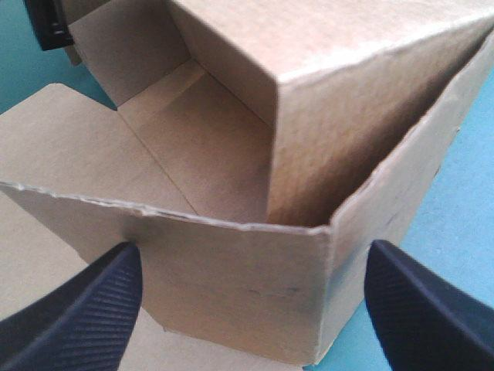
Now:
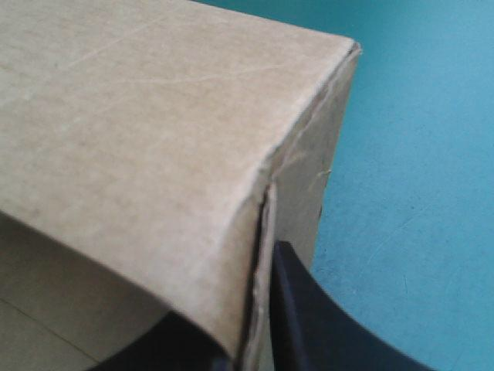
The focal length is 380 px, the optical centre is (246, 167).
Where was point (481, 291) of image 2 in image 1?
out of view
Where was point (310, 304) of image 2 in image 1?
on the gripper
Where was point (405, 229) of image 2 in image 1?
out of view
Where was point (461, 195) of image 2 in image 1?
out of view
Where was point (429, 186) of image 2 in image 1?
out of view
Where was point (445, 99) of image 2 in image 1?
out of view
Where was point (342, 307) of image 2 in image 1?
[441, 248]
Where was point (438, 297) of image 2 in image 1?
out of view
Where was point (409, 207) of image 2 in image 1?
out of view
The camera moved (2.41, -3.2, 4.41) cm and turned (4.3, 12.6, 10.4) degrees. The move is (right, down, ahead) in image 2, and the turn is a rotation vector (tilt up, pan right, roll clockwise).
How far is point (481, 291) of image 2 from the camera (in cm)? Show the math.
Same point in image 1: out of view, so can't triangulate
Depth by eye ≈ 24.7 cm
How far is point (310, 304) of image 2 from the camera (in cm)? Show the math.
Same point in image 1: it moves with the camera, so can't triangulate
Depth by eye ≈ 8.1 cm
